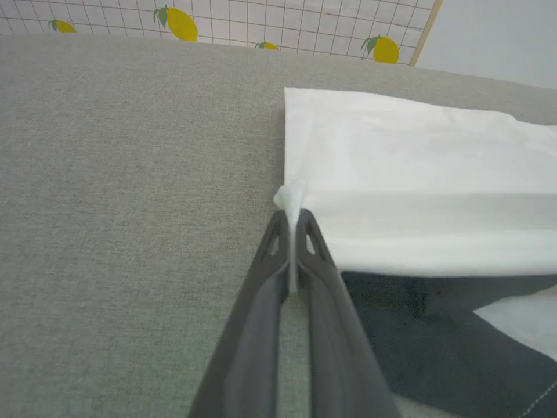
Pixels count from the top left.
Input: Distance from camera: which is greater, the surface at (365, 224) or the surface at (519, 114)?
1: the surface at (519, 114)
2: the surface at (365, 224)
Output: 1
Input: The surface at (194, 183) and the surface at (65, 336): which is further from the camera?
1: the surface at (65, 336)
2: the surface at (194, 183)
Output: 2
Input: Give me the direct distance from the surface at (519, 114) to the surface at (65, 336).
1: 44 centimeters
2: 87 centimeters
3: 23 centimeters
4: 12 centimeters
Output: 1
